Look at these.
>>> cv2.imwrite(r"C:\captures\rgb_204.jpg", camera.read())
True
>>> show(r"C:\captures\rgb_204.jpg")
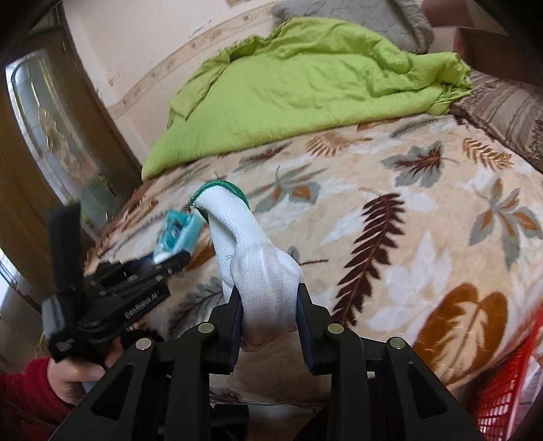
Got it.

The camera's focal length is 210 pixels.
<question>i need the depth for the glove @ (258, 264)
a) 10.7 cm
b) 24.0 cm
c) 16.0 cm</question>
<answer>a</answer>
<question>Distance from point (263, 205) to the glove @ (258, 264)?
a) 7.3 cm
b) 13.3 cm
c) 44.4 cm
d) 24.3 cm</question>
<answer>d</answer>
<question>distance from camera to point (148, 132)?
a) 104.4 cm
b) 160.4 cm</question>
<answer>a</answer>
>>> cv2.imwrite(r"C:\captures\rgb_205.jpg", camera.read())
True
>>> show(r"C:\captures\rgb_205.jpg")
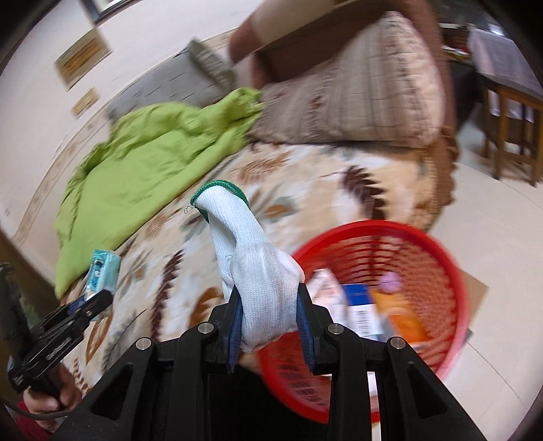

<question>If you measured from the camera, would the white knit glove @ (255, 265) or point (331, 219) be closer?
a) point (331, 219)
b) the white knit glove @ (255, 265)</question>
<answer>b</answer>
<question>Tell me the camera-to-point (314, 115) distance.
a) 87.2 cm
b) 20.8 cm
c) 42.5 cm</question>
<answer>c</answer>
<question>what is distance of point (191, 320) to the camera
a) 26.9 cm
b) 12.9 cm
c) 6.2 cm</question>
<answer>a</answer>
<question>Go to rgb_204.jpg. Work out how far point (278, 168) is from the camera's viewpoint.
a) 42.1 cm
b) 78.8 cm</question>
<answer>a</answer>
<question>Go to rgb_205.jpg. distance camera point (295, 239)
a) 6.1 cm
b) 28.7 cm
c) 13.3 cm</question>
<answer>b</answer>
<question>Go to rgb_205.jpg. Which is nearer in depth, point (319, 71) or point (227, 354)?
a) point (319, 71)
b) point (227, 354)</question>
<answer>b</answer>
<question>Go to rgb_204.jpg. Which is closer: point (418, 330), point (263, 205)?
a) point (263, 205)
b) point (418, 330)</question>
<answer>b</answer>
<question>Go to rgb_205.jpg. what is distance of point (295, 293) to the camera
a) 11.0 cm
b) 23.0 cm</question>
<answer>a</answer>
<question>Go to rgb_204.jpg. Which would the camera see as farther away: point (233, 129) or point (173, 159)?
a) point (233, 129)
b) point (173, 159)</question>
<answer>b</answer>
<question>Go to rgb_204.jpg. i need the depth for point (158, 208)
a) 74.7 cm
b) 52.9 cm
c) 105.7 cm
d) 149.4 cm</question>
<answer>b</answer>
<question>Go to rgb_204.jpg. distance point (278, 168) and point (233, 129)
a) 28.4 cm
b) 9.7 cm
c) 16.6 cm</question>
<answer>a</answer>
